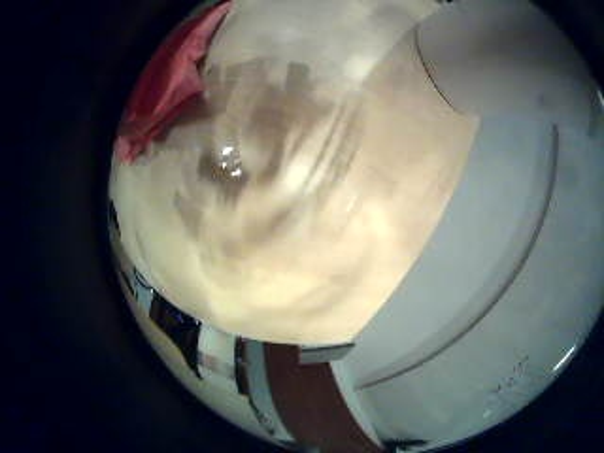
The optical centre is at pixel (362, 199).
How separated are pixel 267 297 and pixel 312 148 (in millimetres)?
203

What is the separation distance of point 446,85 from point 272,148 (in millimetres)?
198

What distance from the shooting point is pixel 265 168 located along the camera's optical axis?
0.350 feet

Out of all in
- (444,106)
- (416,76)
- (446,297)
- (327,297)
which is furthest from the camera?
(446,297)

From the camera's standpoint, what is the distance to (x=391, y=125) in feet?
0.445

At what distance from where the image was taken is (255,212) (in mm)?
114

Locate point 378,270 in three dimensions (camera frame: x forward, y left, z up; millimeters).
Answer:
(201, -24, -109)

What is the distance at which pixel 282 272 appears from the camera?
0.144m

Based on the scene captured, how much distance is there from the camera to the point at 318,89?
0.100m

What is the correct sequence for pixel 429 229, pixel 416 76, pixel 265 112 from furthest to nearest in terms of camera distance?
pixel 429 229 → pixel 416 76 → pixel 265 112

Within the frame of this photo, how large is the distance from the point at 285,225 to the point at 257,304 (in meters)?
0.152

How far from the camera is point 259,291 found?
0.140 m

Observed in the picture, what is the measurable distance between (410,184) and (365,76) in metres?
0.129

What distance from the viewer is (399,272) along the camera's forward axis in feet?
0.733

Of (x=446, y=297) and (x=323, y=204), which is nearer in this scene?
(x=323, y=204)

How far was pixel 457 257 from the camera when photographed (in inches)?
20.77

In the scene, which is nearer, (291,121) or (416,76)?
(291,121)

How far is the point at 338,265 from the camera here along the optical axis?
169 mm

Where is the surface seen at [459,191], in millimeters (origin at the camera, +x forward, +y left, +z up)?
(611, -476, 39)

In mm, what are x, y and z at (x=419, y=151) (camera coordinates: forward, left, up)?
(159, -69, 57)

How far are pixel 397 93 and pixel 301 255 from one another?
20.6 cm

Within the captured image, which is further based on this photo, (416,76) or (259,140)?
(416,76)

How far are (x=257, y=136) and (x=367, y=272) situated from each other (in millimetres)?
210
